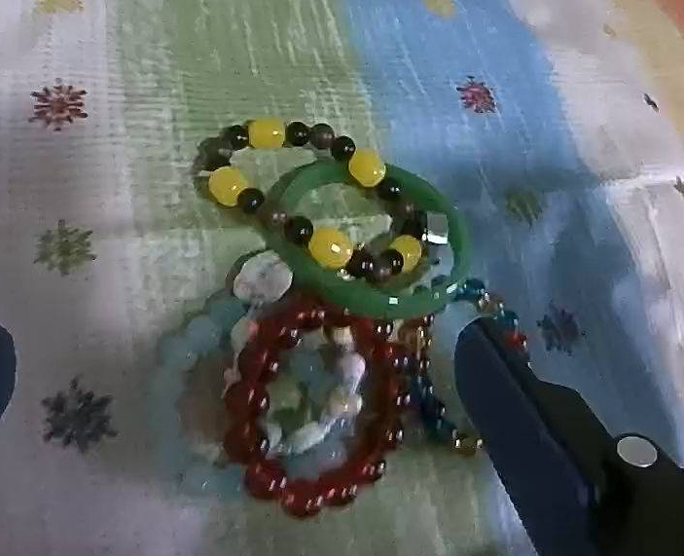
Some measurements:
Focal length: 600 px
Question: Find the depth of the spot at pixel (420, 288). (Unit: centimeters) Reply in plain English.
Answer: Looks like 21.3 centimetres.

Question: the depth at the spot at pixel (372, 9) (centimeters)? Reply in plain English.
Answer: That's 28.1 centimetres.

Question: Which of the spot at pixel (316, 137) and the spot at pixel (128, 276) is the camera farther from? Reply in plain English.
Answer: That would be the spot at pixel (316, 137).

